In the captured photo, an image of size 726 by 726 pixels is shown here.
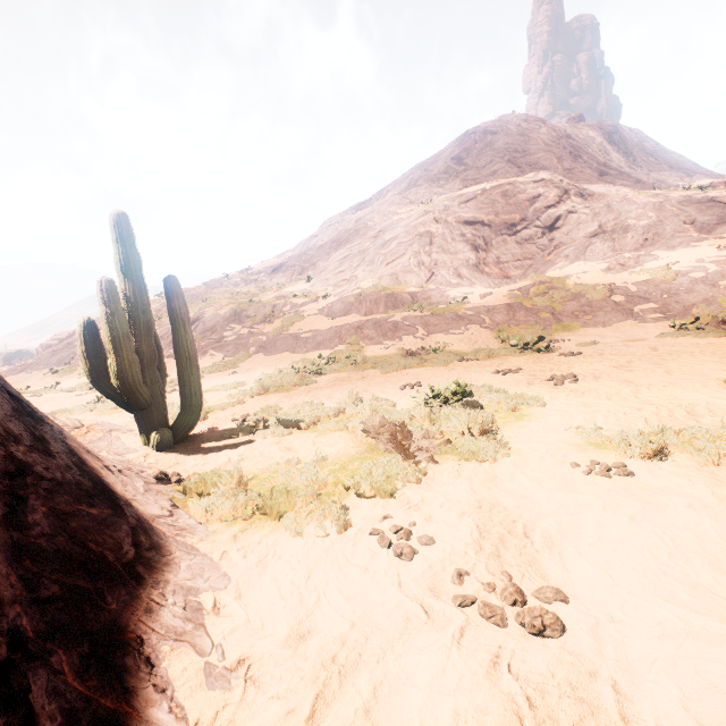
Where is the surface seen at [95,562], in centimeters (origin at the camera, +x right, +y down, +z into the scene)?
(-165, 123, 224)

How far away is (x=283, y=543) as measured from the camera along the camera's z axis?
10.4ft

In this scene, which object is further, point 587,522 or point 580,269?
point 580,269

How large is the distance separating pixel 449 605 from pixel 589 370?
8.29 meters

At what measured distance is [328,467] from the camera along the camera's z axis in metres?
4.49

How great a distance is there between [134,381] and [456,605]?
219 inches

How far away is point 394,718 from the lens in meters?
1.74

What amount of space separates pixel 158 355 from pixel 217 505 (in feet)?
14.0

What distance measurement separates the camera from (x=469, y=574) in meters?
2.50

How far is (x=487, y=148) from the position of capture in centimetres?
3809

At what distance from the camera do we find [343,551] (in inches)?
117

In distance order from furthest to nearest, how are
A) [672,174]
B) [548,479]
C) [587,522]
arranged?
[672,174]
[548,479]
[587,522]

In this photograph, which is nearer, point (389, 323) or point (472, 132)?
point (389, 323)

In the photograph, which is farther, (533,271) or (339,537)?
(533,271)

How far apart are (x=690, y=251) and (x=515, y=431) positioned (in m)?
18.4

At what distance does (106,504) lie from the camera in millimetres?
2910

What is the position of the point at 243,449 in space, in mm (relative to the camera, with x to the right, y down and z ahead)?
(-1906, 1382, 5781)

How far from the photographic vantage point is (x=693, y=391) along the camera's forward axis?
6258 millimetres

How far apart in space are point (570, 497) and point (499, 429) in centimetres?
209

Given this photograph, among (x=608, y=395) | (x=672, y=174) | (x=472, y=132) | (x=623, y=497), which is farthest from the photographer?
(x=672, y=174)

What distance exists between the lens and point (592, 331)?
46.5 ft

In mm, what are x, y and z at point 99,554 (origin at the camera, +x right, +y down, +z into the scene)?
(-1692, 1226, 2328)

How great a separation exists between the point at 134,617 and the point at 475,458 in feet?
11.6
